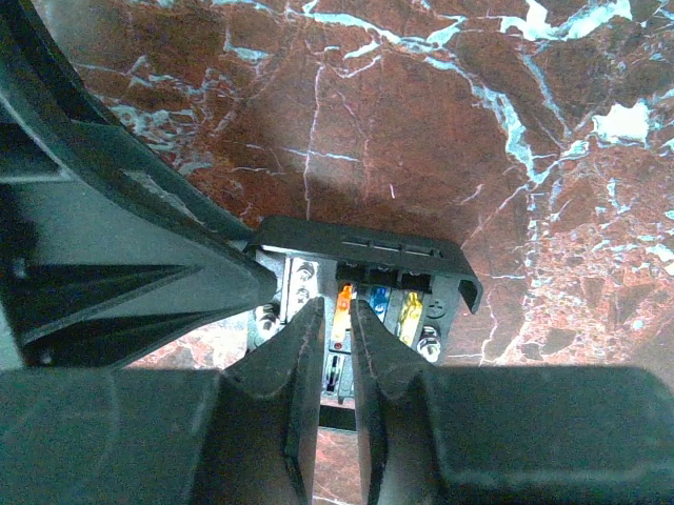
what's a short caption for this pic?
gripper over a small electrical box

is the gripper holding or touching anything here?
its fingertips are right at the small black box with colored parts, but it's not clear if they're gripping anything.

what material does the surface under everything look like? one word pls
marble

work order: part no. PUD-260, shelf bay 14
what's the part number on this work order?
PUD-260

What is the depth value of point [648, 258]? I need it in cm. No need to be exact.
17

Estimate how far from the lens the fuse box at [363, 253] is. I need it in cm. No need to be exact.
15

